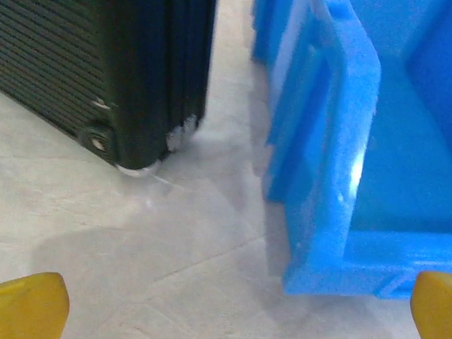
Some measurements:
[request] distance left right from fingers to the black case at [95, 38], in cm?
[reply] 5.0 to the left
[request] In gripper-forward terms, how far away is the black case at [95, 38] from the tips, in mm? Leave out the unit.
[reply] 59
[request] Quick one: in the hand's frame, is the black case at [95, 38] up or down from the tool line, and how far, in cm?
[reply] 5.9 up
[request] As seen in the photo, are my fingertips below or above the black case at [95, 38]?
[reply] below
